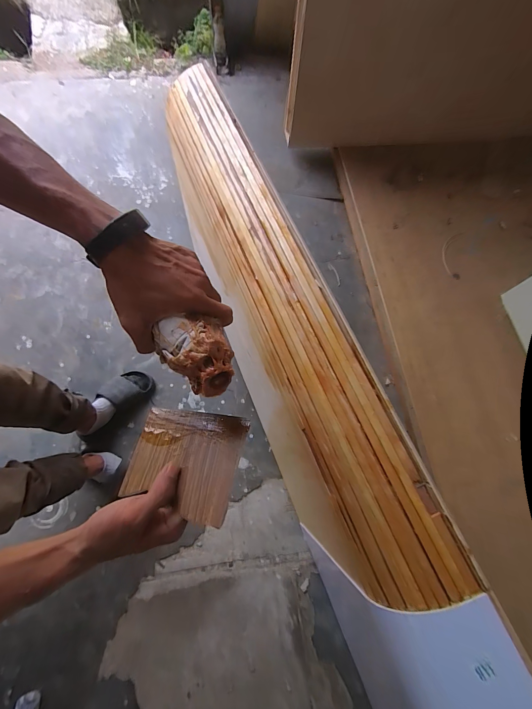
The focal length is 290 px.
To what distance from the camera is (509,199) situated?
1267 mm

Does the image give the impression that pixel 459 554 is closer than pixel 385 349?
Yes

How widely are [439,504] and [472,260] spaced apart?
1.128 meters

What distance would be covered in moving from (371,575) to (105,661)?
0.888 metres

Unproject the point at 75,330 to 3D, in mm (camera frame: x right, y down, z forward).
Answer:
(-705, -91, 1073)

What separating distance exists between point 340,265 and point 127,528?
3.895 ft

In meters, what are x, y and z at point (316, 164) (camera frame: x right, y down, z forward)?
(0.238, -0.903, 1.373)

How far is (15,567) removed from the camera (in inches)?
10.82

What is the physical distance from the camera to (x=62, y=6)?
162.9 cm

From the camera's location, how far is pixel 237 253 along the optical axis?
53.5 centimetres

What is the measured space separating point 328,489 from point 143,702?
34.01 inches

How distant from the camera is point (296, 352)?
45.9 centimetres

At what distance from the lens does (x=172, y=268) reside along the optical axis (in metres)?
0.293

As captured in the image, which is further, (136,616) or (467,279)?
(467,279)

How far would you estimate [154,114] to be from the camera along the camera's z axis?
1.464 metres

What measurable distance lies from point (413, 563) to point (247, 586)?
68.1cm

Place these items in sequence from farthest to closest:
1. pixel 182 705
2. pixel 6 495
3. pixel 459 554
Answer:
pixel 182 705, pixel 6 495, pixel 459 554

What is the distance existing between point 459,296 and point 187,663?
146.7 centimetres

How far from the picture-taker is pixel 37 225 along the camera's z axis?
118.7 centimetres

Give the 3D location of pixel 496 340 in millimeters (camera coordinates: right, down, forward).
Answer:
(846, -52, 1063)

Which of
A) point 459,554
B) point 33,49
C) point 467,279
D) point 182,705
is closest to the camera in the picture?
point 459,554

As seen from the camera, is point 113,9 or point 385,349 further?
point 113,9

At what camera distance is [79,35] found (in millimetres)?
1646
